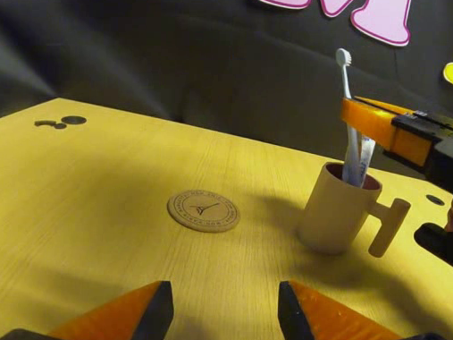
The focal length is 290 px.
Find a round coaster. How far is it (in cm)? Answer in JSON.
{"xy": [202, 210], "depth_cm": 36.7}
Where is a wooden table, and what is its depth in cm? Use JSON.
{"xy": [19, 225], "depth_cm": 23.4}
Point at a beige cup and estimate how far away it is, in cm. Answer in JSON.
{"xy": [332, 220], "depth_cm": 32.0}
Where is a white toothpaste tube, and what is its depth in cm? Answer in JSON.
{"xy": [364, 159], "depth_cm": 31.5}
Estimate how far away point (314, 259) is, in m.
0.322
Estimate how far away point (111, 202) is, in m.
0.329
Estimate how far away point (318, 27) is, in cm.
49.6
